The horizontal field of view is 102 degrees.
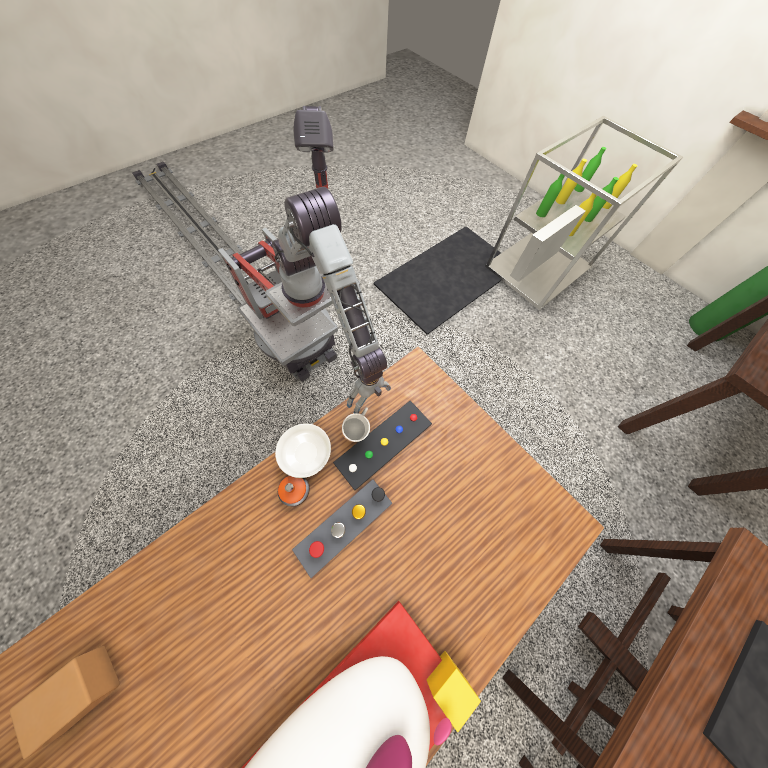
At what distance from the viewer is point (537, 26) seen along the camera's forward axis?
2317 millimetres

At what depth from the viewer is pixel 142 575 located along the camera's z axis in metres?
0.900

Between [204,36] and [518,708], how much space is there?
497.5 cm

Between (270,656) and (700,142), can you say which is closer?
(270,656)

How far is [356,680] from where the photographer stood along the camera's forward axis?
28.09 inches

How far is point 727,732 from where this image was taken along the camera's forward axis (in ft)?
2.708

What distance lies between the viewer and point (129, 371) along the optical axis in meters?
1.980

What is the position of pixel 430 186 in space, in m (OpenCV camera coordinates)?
(0.443, -1.882, 2.952)

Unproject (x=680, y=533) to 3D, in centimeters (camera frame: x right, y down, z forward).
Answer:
(165.8, 83.6, 173.2)

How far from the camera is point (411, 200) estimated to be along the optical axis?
9.347ft

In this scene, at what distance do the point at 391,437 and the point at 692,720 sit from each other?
112.5 cm

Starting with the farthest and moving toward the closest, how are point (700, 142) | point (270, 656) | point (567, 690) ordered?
point (700, 142) → point (567, 690) → point (270, 656)

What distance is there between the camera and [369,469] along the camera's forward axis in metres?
1.048

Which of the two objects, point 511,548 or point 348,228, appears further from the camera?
point 348,228

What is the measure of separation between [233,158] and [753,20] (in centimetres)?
367.9

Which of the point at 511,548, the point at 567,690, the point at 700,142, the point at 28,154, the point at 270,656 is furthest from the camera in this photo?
the point at 28,154

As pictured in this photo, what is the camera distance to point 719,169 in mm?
2029

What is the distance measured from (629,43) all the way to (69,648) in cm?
399.9

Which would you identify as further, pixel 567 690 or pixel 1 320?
pixel 1 320

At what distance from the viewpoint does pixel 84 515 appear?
162.0 centimetres

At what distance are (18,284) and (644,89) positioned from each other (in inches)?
179.84

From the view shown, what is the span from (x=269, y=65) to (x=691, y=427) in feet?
15.379

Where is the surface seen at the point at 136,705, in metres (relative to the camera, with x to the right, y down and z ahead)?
(-0.625, 0.812, 0.783)
